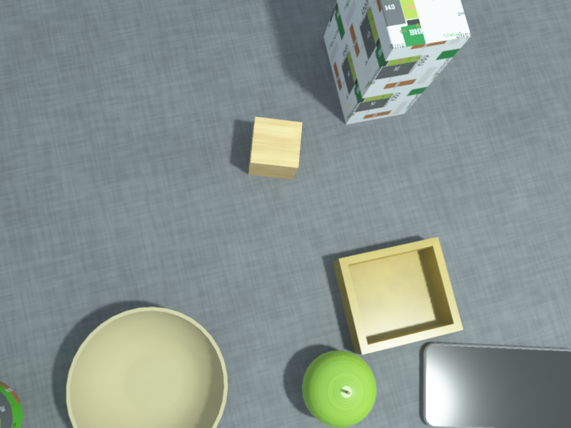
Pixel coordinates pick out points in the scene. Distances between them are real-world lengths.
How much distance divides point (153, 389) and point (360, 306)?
20.4 cm

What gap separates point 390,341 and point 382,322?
0.104 feet

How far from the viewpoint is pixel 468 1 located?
642 mm

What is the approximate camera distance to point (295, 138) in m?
0.545

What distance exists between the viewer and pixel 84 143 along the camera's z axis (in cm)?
56.7

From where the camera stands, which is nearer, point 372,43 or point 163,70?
point 372,43

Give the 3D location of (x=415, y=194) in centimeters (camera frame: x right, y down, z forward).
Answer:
(13.0, -2.0, 59.4)

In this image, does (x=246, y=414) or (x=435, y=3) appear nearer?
(x=435, y=3)

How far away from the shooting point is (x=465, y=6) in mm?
641

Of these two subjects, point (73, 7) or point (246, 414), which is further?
point (73, 7)

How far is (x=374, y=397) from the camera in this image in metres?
0.506

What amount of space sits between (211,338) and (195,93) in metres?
0.242

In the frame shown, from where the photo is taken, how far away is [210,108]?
0.587 metres

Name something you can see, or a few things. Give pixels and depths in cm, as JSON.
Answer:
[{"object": "tray", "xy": [397, 295], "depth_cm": 56.9}, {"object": "box", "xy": [390, 51], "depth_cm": 44.3}, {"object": "cube", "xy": [275, 148], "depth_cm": 54.1}, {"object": "bowl", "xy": [147, 374], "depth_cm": 53.0}]

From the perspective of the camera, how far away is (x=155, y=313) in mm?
508

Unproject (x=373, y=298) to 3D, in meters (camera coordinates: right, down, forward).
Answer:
(0.084, 0.081, 0.566)

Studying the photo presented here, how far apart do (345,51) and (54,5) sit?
293 mm

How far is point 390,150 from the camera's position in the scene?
0.600 m
